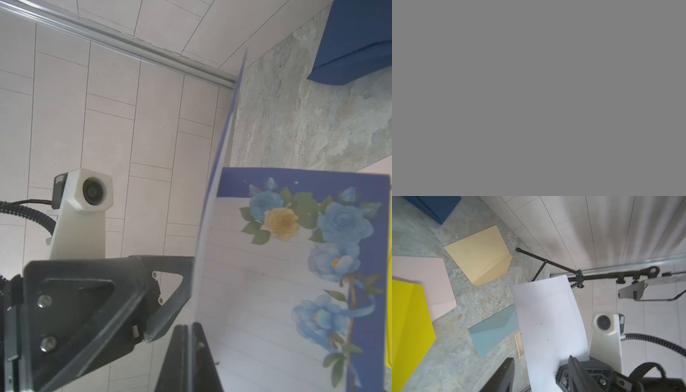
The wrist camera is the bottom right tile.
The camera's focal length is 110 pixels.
In the direction the gripper is pointing, how far off is the dark blue envelope at (432, 208)?
=> 0.275 m.
Gripper-to-dark blue envelope at (432, 208) alignment offset, please.
=> 0.270 m to the left, then 0.155 m up.
